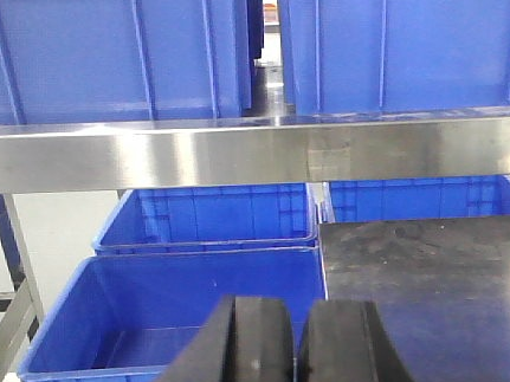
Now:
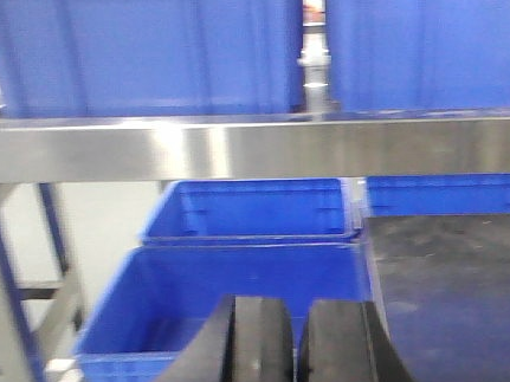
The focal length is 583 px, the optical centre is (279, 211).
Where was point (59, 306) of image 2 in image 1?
[14, 318]
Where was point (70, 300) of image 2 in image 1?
[26, 311]
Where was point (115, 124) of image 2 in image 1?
[55, 131]
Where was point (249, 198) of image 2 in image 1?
[210, 201]
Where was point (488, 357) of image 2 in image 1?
[444, 372]
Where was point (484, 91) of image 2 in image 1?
[440, 93]
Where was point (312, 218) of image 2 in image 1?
[276, 221]
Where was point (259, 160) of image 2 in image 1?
[210, 166]
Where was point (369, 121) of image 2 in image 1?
[323, 124]
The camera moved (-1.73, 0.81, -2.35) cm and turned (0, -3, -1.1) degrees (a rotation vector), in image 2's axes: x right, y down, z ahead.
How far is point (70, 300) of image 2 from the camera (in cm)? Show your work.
In image 1: (26, 311)
Lens distortion: small
Corrected for the turn = (26, 311) rotated by (0, 3, 1.1) degrees = (60, 304)
Disparity in x = 60 - 70 = -10 px
Pixels from centre = 60 - 279 = -219 px
Depth = (focal length * move right - pixels from centre * move ahead) / disparity = (583 * (-1.73) - (-219) * (-2.35)) / (-10) = (-1008.59 - 514.65) / (-10) = -1523.24 / (-10) = 152.3 cm
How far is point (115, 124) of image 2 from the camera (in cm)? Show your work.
In image 1: (55, 131)
Lens distortion: small
Corrected for the turn = (55, 131) rotated by (0, 3, 1.1) degrees = (91, 129)
Disparity in x = 91 - 115 = -24 px
Pixels from centre = 91 - 279 = -188 px
Depth = (focal length * move right - pixels from centre * move ahead) / disparity = (583 * (-1.73) - (-188) * (-2.35)) / (-24) = (-1008.59 - 441.8) / (-24) = -1450.39 / (-24) = 60.4 cm
